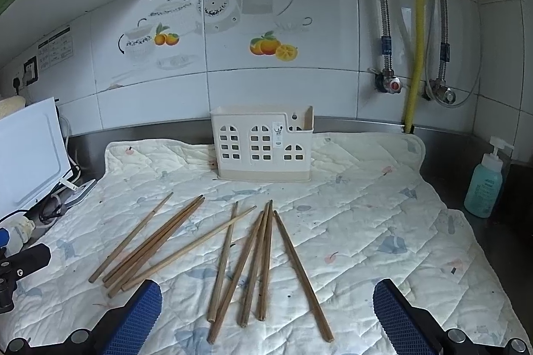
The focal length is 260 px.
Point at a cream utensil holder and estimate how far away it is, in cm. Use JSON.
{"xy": [263, 144], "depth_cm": 47.9}
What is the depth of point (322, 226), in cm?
38.3
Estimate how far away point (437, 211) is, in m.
0.39
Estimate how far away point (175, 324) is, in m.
0.24
